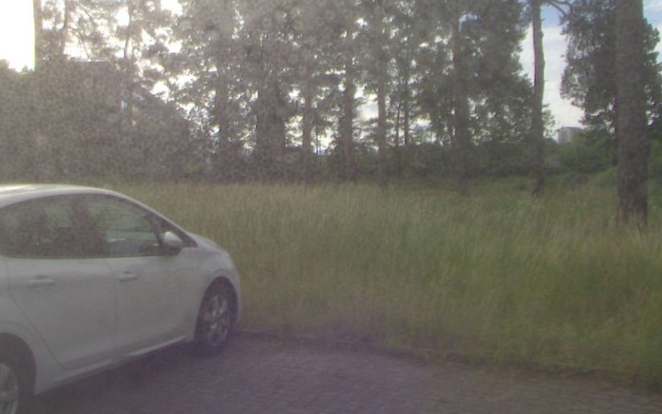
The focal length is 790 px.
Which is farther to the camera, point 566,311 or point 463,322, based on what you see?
point 566,311

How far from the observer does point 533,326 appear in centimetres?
699

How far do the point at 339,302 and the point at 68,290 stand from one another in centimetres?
327

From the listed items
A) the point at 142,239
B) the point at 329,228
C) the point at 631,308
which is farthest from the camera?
the point at 329,228

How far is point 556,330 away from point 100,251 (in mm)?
3823

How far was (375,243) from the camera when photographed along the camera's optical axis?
38.0ft

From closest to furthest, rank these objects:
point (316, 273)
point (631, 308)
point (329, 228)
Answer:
point (631, 308) < point (316, 273) < point (329, 228)

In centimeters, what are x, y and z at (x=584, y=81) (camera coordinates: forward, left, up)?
(4634, -1398, 682)

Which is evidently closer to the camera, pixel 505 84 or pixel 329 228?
pixel 329 228

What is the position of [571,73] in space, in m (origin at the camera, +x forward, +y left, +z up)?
(46.27, -13.31, 7.26)

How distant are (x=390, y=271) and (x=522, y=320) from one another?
2113mm

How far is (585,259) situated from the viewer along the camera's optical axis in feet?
27.0

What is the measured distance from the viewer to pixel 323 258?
10.7m

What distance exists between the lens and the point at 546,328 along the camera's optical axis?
7.24m

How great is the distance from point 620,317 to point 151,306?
15.0 ft

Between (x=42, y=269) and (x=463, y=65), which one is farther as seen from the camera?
(x=463, y=65)

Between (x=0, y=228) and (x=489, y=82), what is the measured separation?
53.7m

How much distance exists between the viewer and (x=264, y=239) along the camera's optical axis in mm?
10296

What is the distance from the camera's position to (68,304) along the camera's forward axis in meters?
4.88

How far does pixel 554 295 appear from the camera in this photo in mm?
7921

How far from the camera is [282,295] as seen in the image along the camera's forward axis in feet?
26.6

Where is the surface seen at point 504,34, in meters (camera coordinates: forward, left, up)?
(49.75, -10.43, 10.20)

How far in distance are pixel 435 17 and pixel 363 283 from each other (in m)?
42.1
